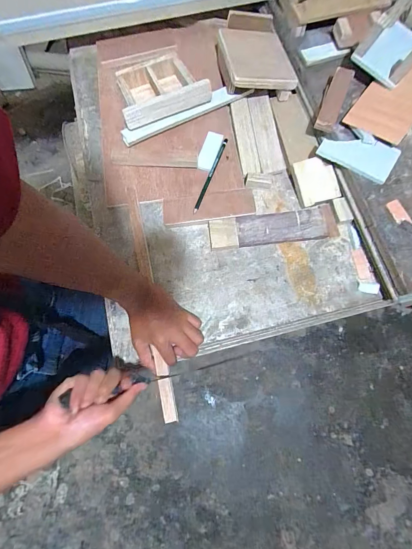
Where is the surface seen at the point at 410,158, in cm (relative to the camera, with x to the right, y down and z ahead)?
(32.9, -18.7, 47.8)

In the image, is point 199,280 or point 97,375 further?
point 199,280

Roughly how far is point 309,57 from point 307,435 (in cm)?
119.4

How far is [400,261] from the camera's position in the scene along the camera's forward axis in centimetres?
44.0

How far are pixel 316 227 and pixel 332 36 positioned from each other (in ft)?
1.18

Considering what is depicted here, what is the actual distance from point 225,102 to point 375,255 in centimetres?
38.2

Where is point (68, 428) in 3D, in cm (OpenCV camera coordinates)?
(-15.6, 17.3, 34.2)

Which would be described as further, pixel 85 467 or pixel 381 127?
pixel 85 467

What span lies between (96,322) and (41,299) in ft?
0.46

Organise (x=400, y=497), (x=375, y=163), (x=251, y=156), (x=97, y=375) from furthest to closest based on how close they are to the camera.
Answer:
1. (x=400, y=497)
2. (x=251, y=156)
3. (x=375, y=163)
4. (x=97, y=375)

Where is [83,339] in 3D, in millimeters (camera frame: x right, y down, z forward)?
(-254, 132, 616)

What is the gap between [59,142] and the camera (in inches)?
56.07

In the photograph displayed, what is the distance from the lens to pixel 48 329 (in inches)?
19.66

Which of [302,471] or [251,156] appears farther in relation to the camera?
[302,471]

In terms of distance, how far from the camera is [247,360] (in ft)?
3.99

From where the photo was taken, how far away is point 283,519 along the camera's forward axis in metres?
1.07

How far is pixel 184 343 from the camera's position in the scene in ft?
1.42

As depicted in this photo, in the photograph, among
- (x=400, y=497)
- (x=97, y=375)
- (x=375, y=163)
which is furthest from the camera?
(x=400, y=497)

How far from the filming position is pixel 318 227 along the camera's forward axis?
499 millimetres

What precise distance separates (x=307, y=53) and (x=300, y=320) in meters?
0.48

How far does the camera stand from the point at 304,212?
1.648 feet

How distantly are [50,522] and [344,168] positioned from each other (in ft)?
4.73

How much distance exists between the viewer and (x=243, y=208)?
50.7cm
